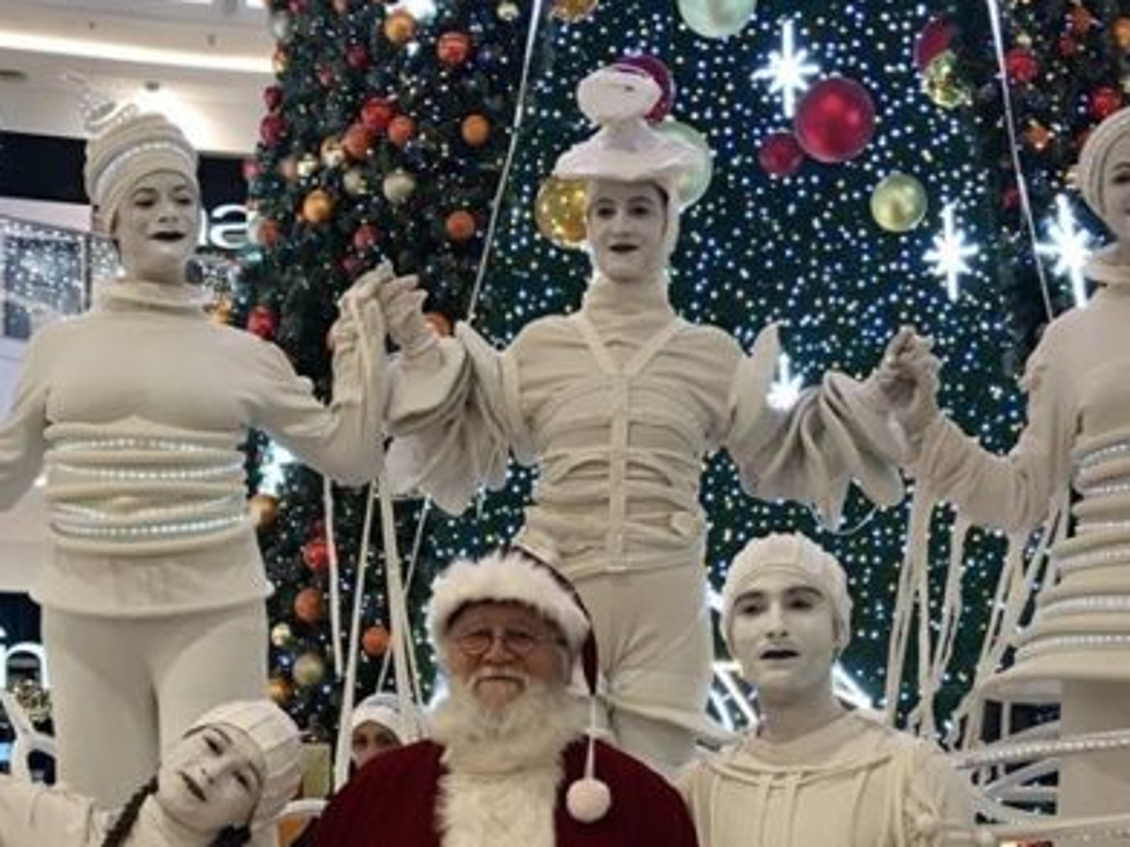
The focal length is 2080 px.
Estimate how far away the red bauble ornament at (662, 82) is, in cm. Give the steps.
Edges: (625, 54), (666, 119)
Physical size ≈ 20.6 cm
Apparent size = √((666 - 625)² + (119 - 54)²) = 77 px
Depth = focal length × physical size / apparent size = 2080 × 20.6 / 77 = 556.5 cm
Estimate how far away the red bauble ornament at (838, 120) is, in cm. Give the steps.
Edges: (834, 76), (834, 165)
Physical size ≈ 23.5 cm
Apparent size = 165 - 76 = 89 px
Depth = focal length × physical size / apparent size = 2080 × 23.5 / 89 = 549.2 cm
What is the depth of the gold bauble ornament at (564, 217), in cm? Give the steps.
Edges: (560, 178), (560, 248)
Physical size ≈ 18.6 cm
Apparent size = 248 - 178 = 70 px
Depth = focal length × physical size / apparent size = 2080 × 18.6 / 70 = 552.7 cm
